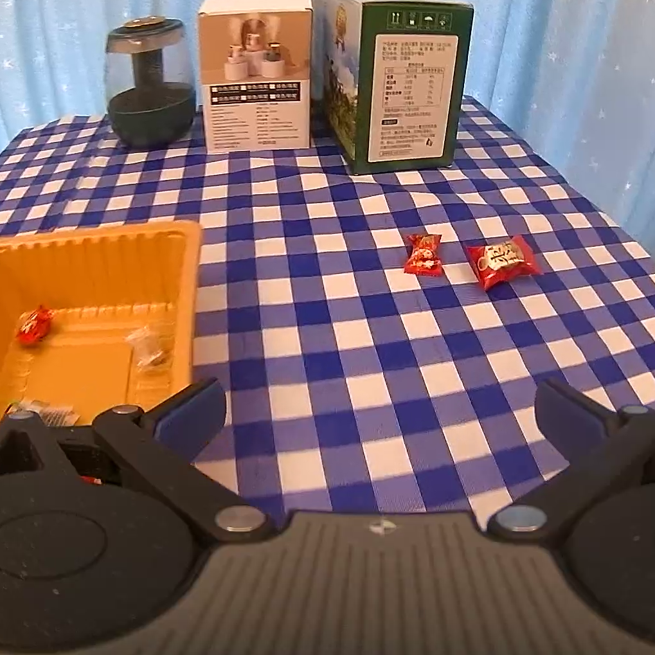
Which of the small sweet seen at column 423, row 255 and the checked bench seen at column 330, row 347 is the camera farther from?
the small sweet
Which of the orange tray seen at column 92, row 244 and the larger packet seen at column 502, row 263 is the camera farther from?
the larger packet
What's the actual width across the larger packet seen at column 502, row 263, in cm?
roughly 3.6 cm
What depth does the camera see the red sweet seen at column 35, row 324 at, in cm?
roughly 31.1 cm
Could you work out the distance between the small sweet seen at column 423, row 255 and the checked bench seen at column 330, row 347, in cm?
roughly 12.6 cm
